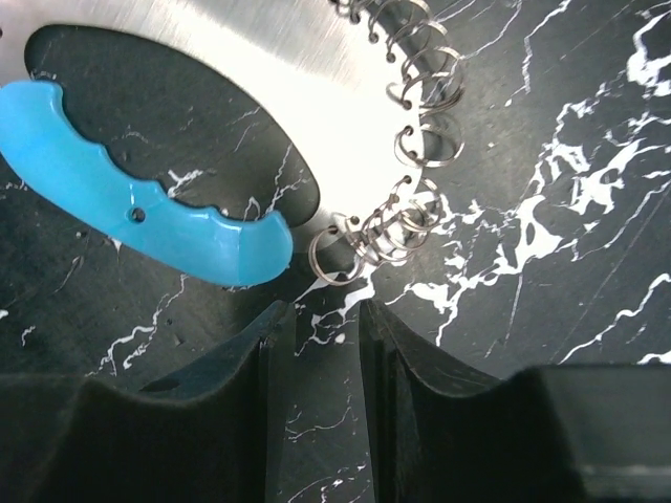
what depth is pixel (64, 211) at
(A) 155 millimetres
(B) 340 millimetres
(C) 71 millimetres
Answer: A
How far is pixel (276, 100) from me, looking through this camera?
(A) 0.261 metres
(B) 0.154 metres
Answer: B
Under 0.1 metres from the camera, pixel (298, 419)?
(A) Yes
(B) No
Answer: B
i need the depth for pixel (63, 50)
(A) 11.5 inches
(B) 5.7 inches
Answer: B
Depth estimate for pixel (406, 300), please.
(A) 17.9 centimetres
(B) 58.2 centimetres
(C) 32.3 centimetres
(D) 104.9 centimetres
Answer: A
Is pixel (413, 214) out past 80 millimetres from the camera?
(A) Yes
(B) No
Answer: A
